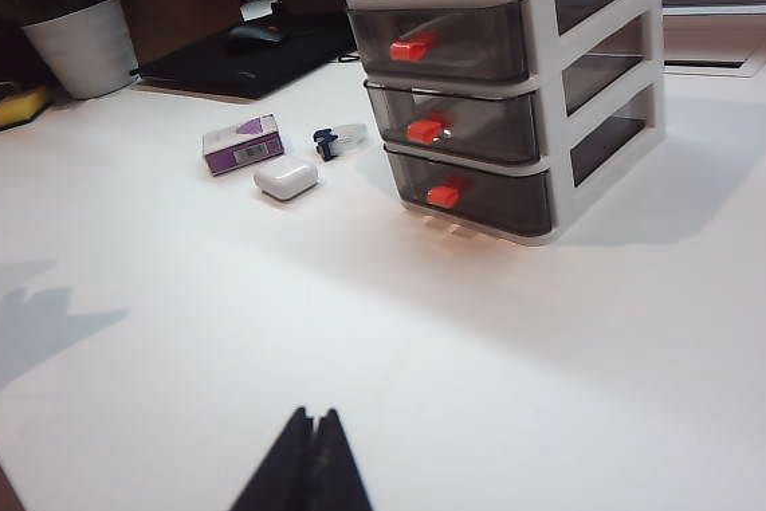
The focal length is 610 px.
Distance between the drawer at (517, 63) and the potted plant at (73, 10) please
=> 34.7 in
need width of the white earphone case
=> 1.9 in
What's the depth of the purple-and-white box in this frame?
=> 22.9 in
